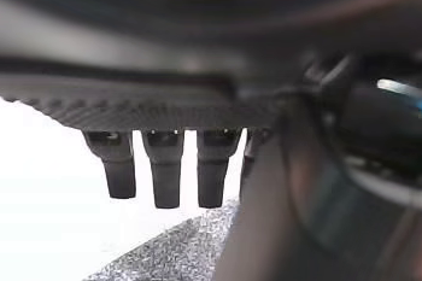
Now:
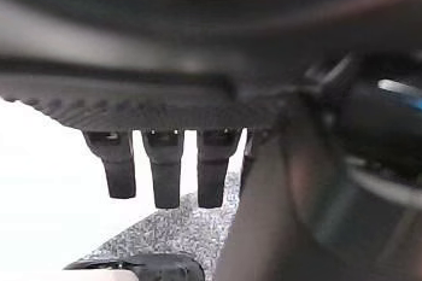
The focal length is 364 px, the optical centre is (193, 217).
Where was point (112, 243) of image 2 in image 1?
[110, 268]
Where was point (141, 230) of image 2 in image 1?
[139, 256]
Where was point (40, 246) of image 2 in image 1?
[36, 269]
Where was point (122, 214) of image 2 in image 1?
[120, 238]
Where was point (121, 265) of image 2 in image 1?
out of view
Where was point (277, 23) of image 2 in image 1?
on the gripper
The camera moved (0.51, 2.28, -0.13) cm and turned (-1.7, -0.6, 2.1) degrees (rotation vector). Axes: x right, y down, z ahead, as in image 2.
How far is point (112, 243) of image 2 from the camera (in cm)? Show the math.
In image 1: (110, 268)
Lens distortion: small
Corrected for the turn = (110, 268) rotated by (1.7, 0.6, -2.1) degrees = (116, 260)
Disparity in y = 260 - 243 = 17 px
Pixels from centre = 260 - 217 = 43 px
Depth = (focal length * move down - pixels from centre * move ahead) / disparity = (364 * 2.28 - 43 * (-0.13)) / 17 = (829.92 - (-5.59)) / 17 = 835.51 / 17 = 49.1 cm
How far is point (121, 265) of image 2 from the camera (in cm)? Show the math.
In image 1: out of view, so can't triangulate
Depth by eye ≈ 44.7 cm
